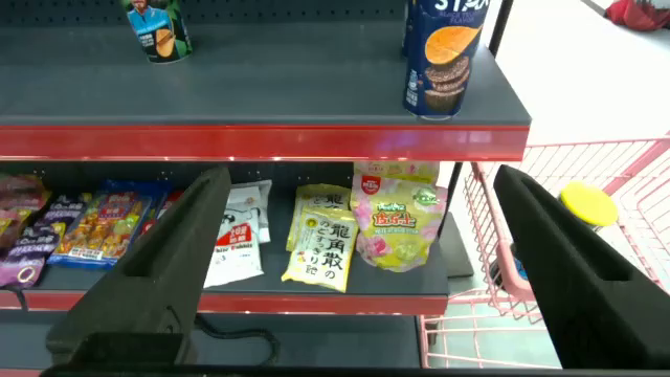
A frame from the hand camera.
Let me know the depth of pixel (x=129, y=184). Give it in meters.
Approx. 0.860 meters

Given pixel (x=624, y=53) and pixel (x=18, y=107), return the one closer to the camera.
Pixel (x=18, y=107)

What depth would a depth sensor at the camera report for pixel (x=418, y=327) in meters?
Approx. 1.028 meters

